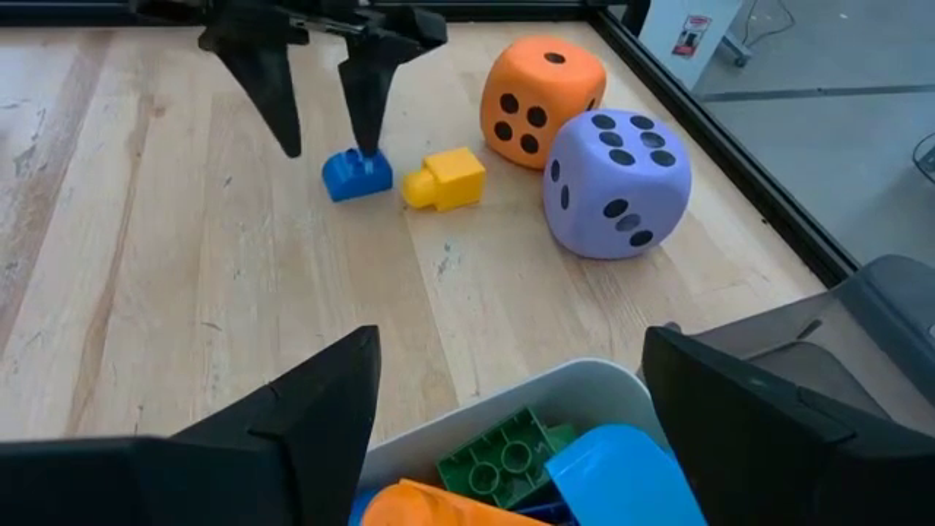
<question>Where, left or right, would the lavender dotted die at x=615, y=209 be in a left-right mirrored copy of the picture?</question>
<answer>Left.</answer>
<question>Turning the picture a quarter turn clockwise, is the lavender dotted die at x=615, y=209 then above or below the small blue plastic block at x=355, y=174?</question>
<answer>Below.</answer>
